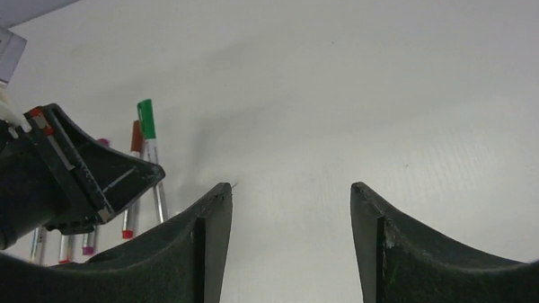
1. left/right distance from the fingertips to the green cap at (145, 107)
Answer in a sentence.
I need to move sideways to line up with the green cap at (145, 107), and the move is 5.9 in left.
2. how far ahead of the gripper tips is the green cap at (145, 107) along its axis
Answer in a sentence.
The remaining forward travel before the fingers are even with the green cap at (145, 107) is 7.1 in.
